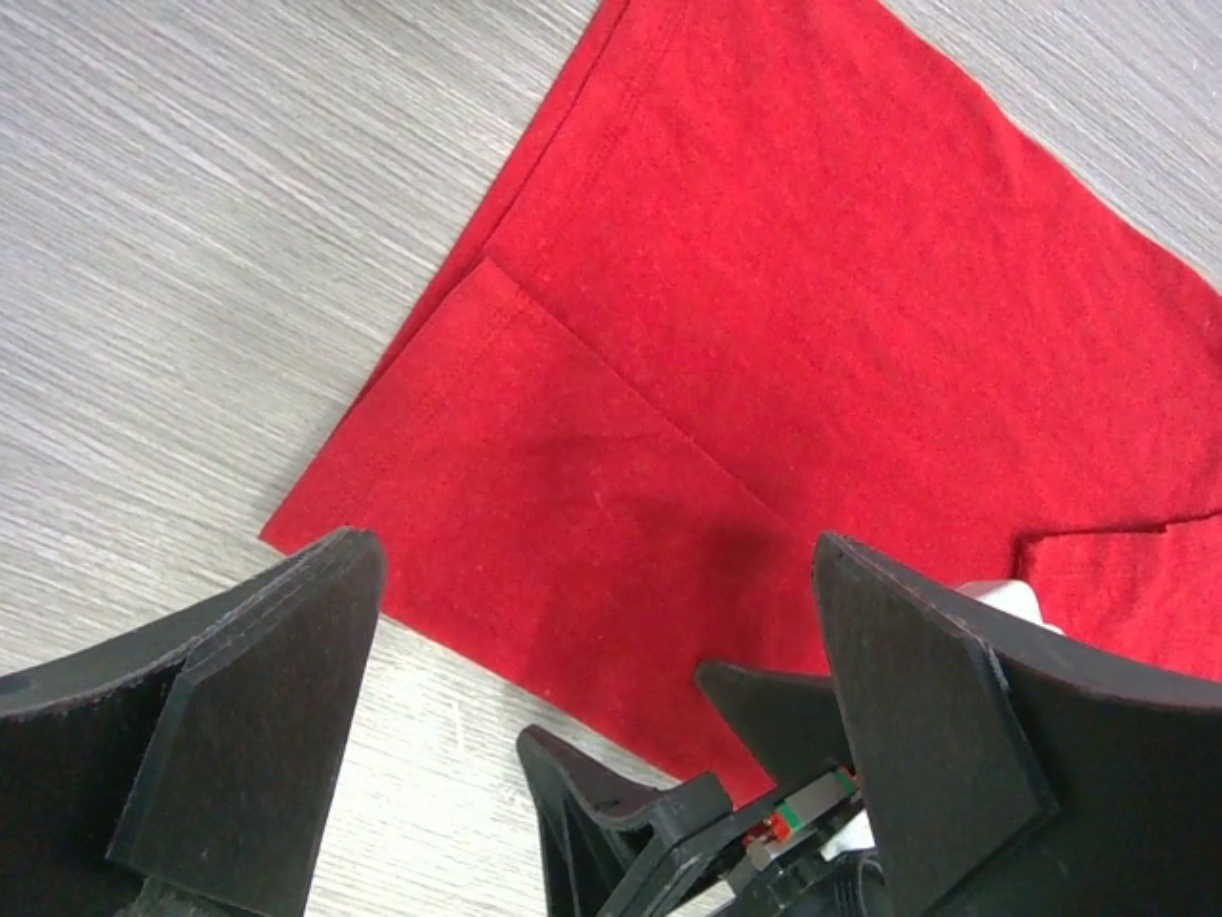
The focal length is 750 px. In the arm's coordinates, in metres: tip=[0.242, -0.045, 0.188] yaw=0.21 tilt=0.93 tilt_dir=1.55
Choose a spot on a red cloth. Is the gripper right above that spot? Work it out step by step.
Red cloth: pixel (770, 295)
Spot straight below the gripper: (480, 515)
Error right in the image: about 0.133 m
Error up in the image: about 0.101 m
Image right, in the arm's axes = (cos(yaw), sin(yaw)) = (cos(0.21), sin(0.21)) = (0.978, 0.208)
Image up, in the arm's axes = (-sin(yaw), cos(yaw)) = (-0.208, 0.978)
Move = error right * image right + error up * image up = 0.133 * (0.978, 0.208) + 0.101 * (-0.208, 0.978) = (0.109, 0.126) m
Target = tip + move = (0.242, -0.045) + (0.109, 0.126) = (0.351, 0.081) m
Distance to move = sqrt(0.109^2 + 0.126^2) = 0.167 m
Lined up (within 0.02 m)? 0.167 >= 0.02, so no
